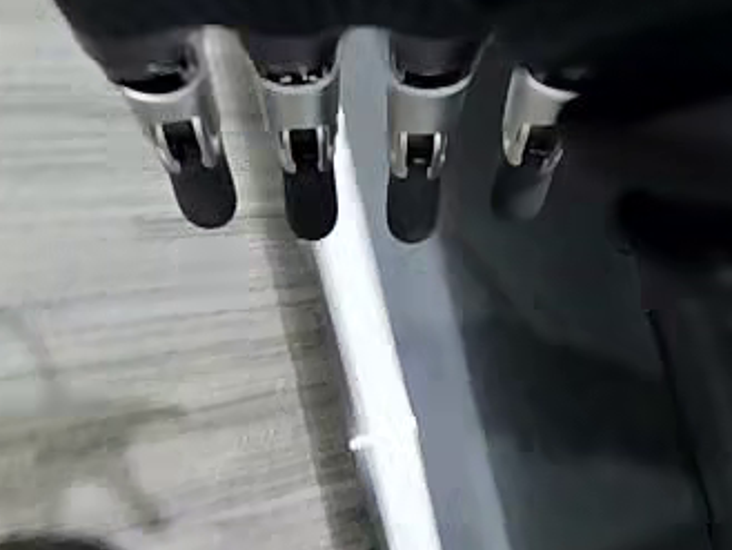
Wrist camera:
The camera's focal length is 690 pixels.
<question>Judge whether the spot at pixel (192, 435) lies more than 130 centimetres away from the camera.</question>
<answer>no</answer>
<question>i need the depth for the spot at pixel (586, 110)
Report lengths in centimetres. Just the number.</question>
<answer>7.7</answer>
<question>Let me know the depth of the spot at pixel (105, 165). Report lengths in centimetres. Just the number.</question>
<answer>65.6</answer>
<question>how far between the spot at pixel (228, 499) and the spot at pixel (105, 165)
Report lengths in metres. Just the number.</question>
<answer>0.318</answer>
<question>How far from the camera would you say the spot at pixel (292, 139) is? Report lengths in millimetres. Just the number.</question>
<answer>179</answer>
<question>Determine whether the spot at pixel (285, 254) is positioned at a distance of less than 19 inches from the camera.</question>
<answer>no</answer>
